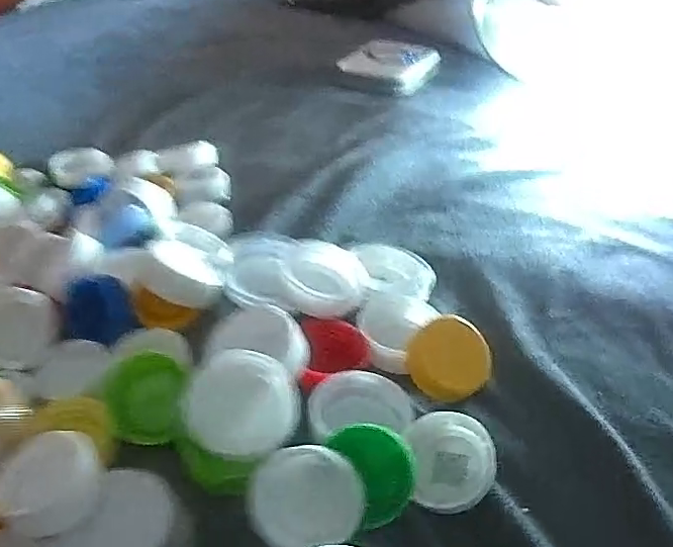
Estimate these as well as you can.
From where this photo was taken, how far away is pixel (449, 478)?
0.174 m

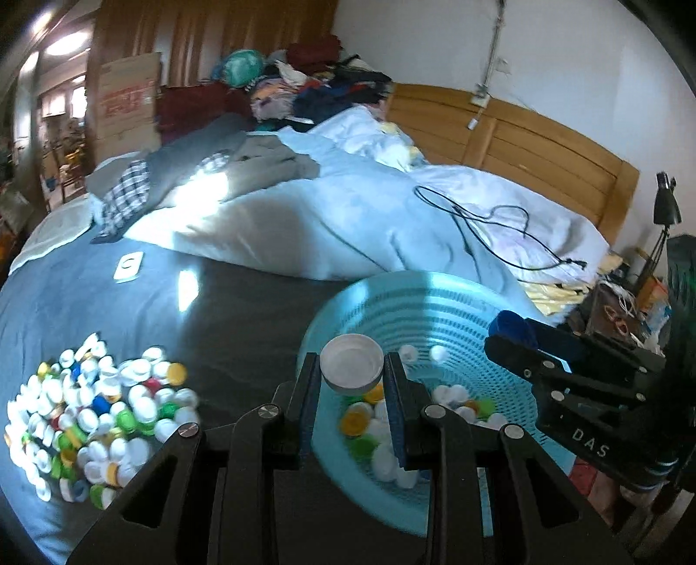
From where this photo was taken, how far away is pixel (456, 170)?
0.807 m

